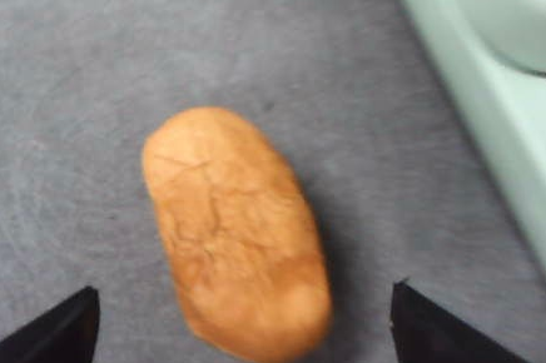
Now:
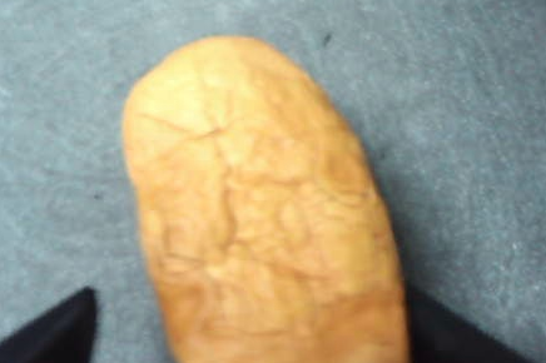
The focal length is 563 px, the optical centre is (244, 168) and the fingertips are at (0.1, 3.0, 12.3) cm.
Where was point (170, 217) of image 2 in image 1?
[179, 216]
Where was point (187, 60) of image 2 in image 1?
[182, 121]
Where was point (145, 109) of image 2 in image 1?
[158, 152]
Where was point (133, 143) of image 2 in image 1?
[151, 173]
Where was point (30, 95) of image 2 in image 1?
[61, 149]
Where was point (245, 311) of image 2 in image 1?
[229, 268]
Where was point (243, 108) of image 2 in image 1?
[219, 149]
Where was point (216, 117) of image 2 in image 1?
[203, 155]
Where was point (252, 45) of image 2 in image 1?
[221, 112]
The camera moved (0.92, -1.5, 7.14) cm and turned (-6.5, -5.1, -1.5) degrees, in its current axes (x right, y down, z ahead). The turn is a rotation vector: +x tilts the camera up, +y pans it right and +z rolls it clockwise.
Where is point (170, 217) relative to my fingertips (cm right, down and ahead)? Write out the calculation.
In image 1: (179, 216)
Lens distortion: small
Corrected for the turn = (179, 216) rotated by (6.5, 5.1, 1.5) degrees = (229, 151)
Shift in y = 151 - 217 = -66 px
Pixels from centre = 151 - 168 = -17 px
Depth = (focal length * move down - pixels from centre * move ahead) / shift = (563 * (-1.5) - (-17) * 7.14) / (-66) = (-844.5 - (-121.38)) / (-66) = -723.12 / (-66) = 11.0 cm
Right of the camera = (x - centre x) * depth / focal length = (170 - 244) * 11.0 / 563 = -1.4 cm
Down from the camera = (y - centre y) * depth / focal length = (217 - 168) * 11.0 / 563 = 1.0 cm
From the fingertips = (right, down, depth) - fingertips = (-1.4, 1.0, 11.0) - (0.1, 3.0, 12.3) = (-1.5, -2.0, -1.3) cm
Between the fingers? no
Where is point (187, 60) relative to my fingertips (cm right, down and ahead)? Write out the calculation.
In image 1: (182, 121)
Lens distortion: small
Corrected for the turn = (182, 121) rotated by (6.5, 5.1, 1.5) degrees = (234, 55)
Shift in x = 234 - 187 = 47 px
Pixels from centre = 234 - 244 = -10 px
Depth = (focal length * move right - pixels from centre * move ahead) / shift = (563 * 0.92 - (-10) * 7.14) / 47 = (517.96 - (-71.4)) / 47 = 589.36 / 47 = 12.5 cm
Right of the camera = (x - centre x) * depth / focal length = (187 - 244) * 12.5 / 563 = -1.3 cm
Down from the camera = (y - centre y) * depth / focal length = (60 - 168) * 12.5 / 563 = -2.4 cm
From the fingertips = (right, down, depth) - fingertips = (-1.3, -2.4, 12.5) - (0.1, 3.0, 12.3) = (-1.4, -5.4, 0.2) cm
Between the fingers? no
